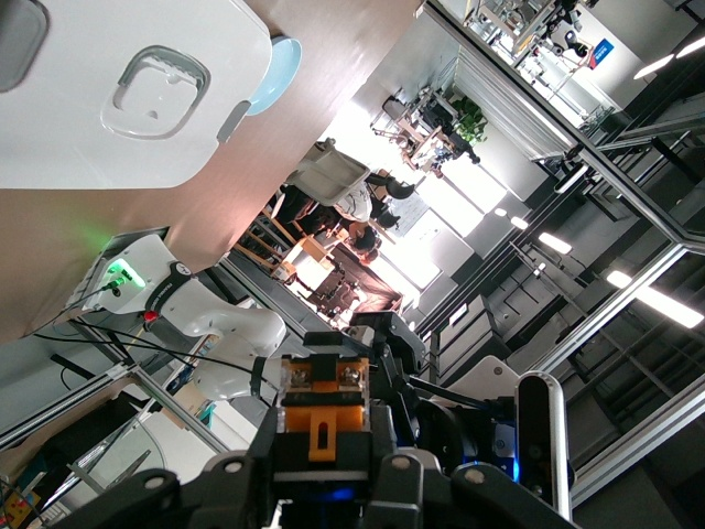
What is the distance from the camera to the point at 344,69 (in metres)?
1.272

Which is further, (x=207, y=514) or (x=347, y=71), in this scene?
(x=347, y=71)

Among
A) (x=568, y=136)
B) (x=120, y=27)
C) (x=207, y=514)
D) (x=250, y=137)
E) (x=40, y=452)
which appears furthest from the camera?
(x=40, y=452)

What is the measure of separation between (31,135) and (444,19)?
4.489ft

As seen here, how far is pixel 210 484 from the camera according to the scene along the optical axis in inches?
4.27

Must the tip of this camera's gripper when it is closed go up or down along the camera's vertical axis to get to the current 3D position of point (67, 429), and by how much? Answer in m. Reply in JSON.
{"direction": "down", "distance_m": 0.556}

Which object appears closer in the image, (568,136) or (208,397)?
(208,397)

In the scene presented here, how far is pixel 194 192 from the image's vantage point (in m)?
1.036

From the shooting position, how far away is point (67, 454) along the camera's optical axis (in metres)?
1.571

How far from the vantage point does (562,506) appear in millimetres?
253

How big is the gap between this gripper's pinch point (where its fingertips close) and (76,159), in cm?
36.9

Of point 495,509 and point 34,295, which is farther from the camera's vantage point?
point 34,295

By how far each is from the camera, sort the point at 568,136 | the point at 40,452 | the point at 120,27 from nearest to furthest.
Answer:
the point at 120,27, the point at 568,136, the point at 40,452

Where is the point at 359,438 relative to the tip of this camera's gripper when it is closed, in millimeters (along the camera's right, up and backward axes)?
(11, 11, 35)

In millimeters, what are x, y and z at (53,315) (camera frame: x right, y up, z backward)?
(-644, -99, -901)

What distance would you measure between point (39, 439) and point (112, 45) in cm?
162.9

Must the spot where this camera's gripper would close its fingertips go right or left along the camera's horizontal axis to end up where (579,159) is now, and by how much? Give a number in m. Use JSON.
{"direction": "right", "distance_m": 0.826}

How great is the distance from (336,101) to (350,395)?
4.723 ft

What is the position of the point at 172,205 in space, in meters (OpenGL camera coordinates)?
(-0.429, 0.149, -0.995)

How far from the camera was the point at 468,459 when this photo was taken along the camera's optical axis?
0.939 feet

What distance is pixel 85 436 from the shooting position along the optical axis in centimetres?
166.7

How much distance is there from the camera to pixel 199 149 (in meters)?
0.555

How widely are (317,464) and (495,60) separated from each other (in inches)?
60.00

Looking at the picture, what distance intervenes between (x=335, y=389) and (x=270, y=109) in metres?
1.031

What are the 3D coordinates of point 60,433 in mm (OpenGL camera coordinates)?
(-1120, -622, -1601)

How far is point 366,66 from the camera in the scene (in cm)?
143.6

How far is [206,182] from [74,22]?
78.4 cm
